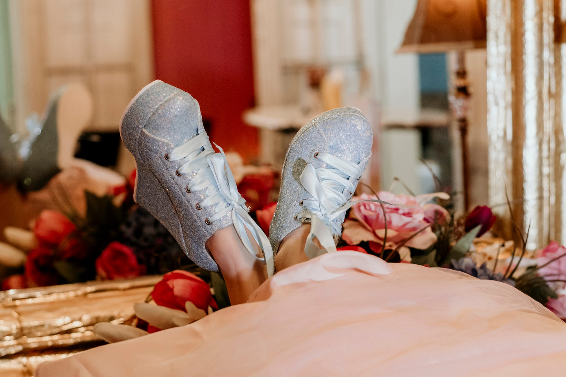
**Give the depth of the blue glitter high-top sneaker at pixel (184, 173) relative to the camera. Roughly is fine.**
around 83cm

**Which is closest to the camera between the red rose at pixel (183, 291) and the sneaker heel at pixel (156, 201)?**
the red rose

**closest to cam between the spot at (521, 97) and the pink peony at pixel (395, 222)?**
the pink peony at pixel (395, 222)

**Of the white satin shoelace at pixel (220, 192) and the spot at (125, 265), which lies nearer to the camera?**
the white satin shoelace at pixel (220, 192)

